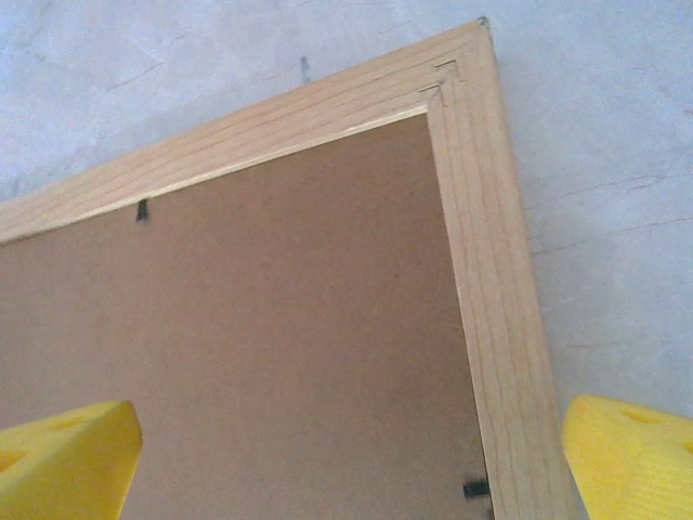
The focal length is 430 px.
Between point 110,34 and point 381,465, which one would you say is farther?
point 110,34

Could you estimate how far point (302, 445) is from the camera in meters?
0.139

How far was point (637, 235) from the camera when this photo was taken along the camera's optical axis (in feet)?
0.372

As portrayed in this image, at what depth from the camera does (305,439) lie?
13.8cm

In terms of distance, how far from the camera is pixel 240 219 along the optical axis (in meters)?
0.151

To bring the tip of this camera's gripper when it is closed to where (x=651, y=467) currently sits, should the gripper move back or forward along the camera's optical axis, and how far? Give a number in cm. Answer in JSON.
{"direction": "back", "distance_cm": 2.4}

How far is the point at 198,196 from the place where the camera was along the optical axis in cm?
15.8

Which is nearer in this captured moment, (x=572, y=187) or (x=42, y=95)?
(x=572, y=187)

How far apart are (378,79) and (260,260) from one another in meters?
0.070

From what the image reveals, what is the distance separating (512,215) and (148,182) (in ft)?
0.437

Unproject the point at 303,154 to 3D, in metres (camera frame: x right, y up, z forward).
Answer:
(-0.012, 0.035, 0.141)

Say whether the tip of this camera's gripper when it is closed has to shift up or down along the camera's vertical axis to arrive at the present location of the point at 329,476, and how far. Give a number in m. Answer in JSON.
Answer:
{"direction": "down", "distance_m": 0.033}

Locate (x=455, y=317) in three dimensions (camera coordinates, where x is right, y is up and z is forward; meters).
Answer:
(0.032, -0.016, 0.120)

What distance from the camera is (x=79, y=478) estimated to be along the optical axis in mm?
75

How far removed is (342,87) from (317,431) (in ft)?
0.360

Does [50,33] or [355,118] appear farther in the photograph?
[50,33]

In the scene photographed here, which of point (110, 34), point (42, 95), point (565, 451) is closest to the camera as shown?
point (565, 451)

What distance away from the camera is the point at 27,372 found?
19.8cm

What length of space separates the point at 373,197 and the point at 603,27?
0.257ft

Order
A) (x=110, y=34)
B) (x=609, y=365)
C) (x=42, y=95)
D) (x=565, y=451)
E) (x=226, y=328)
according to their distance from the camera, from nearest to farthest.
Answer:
(x=565, y=451), (x=609, y=365), (x=226, y=328), (x=110, y=34), (x=42, y=95)

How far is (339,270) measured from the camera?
135 mm

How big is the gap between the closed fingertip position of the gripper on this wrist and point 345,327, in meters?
0.044

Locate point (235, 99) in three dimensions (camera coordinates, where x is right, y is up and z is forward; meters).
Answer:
(-0.042, 0.065, 0.169)

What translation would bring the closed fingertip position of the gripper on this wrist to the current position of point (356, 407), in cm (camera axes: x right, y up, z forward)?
(0.3, -1.0, 3.9)

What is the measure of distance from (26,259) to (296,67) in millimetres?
157

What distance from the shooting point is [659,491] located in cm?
6.7

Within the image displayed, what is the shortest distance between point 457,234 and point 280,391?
0.077 m
